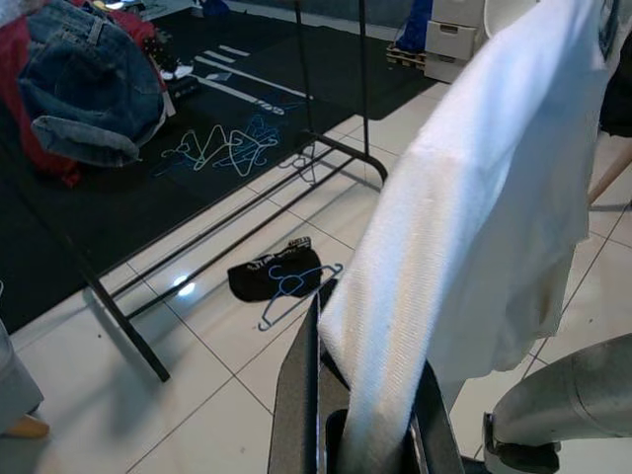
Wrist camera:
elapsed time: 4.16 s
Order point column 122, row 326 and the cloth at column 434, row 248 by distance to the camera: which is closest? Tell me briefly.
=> It looks like the cloth at column 434, row 248 is nearer.
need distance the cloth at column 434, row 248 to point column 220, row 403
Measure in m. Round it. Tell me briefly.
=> 1.02 m or so.
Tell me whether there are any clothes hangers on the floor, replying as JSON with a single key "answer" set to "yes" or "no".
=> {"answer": "yes"}
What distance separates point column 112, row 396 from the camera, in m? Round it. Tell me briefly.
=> About 0.99 m from the camera.
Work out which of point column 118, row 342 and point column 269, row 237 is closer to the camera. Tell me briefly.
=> Going with point column 118, row 342.
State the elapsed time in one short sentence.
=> The elapsed time is 4.16 s.
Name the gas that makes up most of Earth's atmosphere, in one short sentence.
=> Nitrogen makes up most of Earth's atmosphere.
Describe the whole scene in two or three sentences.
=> A gripper holds a piece of white fabric above a tiled floor, with part of a robot arm visible on the right. A black metal rack stands on the left, and hangers are scattered on the floor and on a dark mat. Denim and red garments hang at the upper left, and pale storage drawers stand in the background.
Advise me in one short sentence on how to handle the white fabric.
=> Grip it gently but firmly, and keep it lifted so it doesn't drag on the floor or snag on anything nearby.
